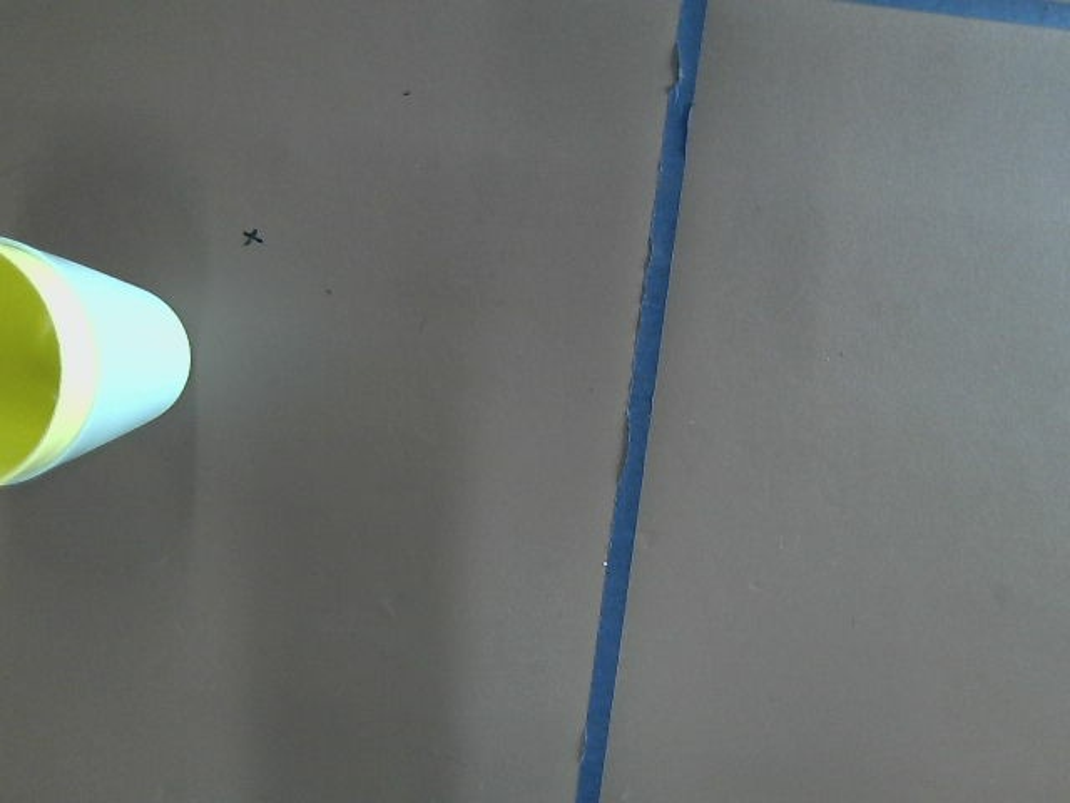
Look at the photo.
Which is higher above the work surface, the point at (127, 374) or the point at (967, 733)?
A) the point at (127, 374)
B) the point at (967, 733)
A
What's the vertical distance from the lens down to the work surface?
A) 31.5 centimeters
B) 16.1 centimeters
A
